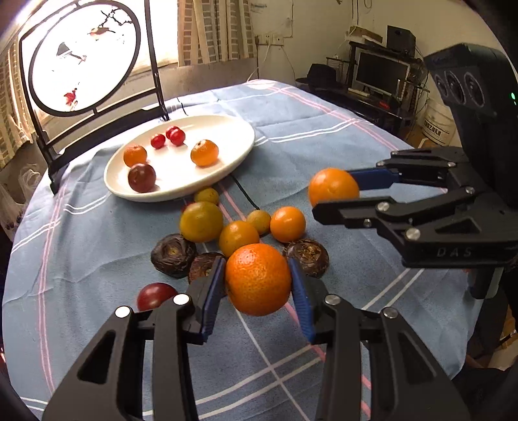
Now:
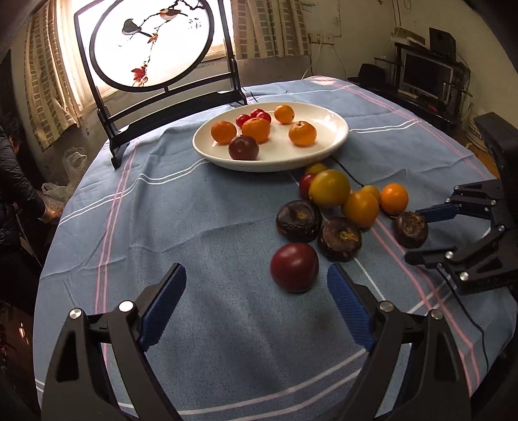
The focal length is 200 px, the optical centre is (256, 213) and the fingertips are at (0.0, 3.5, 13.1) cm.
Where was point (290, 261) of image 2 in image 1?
[146, 303]
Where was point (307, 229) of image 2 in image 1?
[177, 266]
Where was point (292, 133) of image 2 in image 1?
[193, 154]
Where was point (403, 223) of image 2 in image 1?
[293, 255]
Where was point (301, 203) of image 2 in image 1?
[175, 238]
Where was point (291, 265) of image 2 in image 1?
[149, 305]
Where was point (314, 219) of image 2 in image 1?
[184, 255]
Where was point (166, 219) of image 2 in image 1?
[81, 251]
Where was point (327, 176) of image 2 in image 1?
[197, 210]
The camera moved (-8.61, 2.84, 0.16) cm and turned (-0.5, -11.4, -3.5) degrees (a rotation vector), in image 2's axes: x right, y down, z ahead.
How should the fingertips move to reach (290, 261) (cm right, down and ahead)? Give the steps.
Match in image 1: (146, 303)
Lens distortion: too large to triangulate
Estimated depth ≈ 13.8 cm
Right of the camera ≈ 2.5 cm
Down from the camera ≈ 3.5 cm
From the fingertips = (right, down, depth) - fingertips = (2.5, 3.5, 13.8) - (0.0, 3.5, 13.1) = (2.5, 0.0, 0.7) cm
Is that point where the fingertips would close? maybe
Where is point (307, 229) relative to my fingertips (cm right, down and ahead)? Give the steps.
Match in image 1: (177, 266)
Lens distortion: too large to triangulate
Estimated depth ≈ 17.5 cm
Right of the camera ≈ 4.6 cm
Down from the camera ≈ 1.5 cm
From the fingertips = (right, down, depth) - fingertips = (4.6, 1.5, 17.5) - (0.0, 3.5, 13.1) = (4.6, -2.0, 4.4) cm
Is that point where the fingertips would close? no
